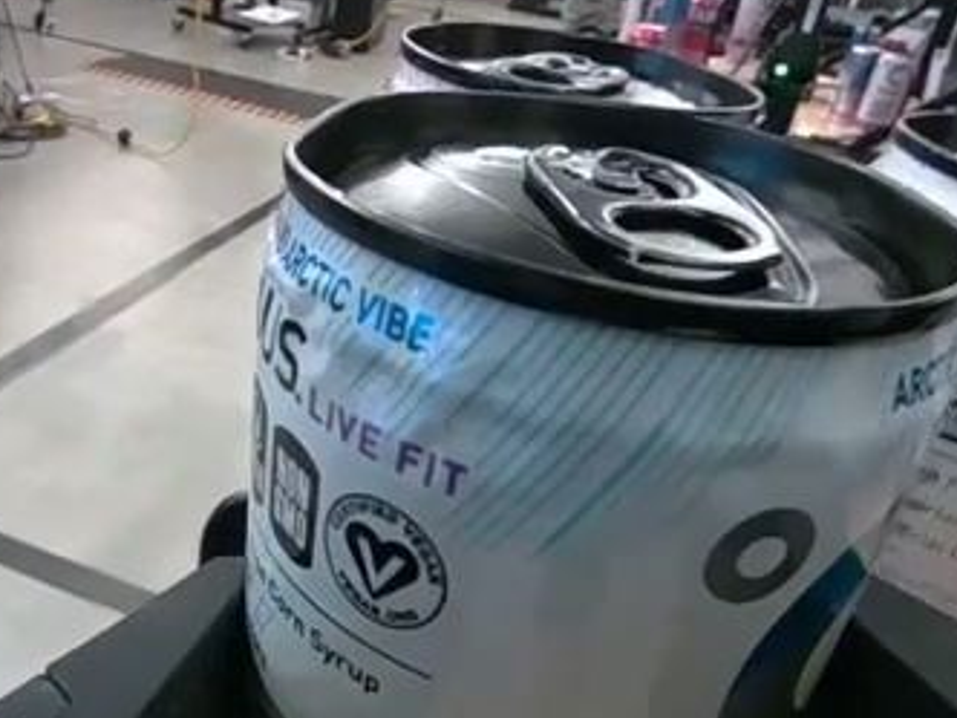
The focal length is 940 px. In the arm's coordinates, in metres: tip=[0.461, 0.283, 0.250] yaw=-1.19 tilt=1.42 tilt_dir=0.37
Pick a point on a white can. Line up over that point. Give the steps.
White can: at (572, 546)
Where the gripper would land: (464, 599)
Gap right in the picture ≈ 0.001 m
Gap up in the picture ≈ -0.032 m, ignoring height (the point only appears above the landing spot because of the viewpoint)
Picture right, in the arm's axes = (cos(yaw), sin(yaw)) = (cos(-1.19), sin(-1.19)) = (0.372, -0.928)
Picture up, in the arm's axes = (-sin(yaw), cos(yaw)) = (0.928, 0.372)
Move = gap right · picture right + gap up · picture up = 0.001 · (0.372, -0.928) + (-0.032) · (0.928, 0.372) = (-0.029, -0.013) m
Target = tip + move = (0.461, 0.283) + (-0.029, -0.013) = (0.432, 0.270) m
Distance to move = √((-0.029)² + (-0.013)²) = 0.032 m
Lined up to begin with (within 0.02 m)? 0.032 ≥ 0.02, so no
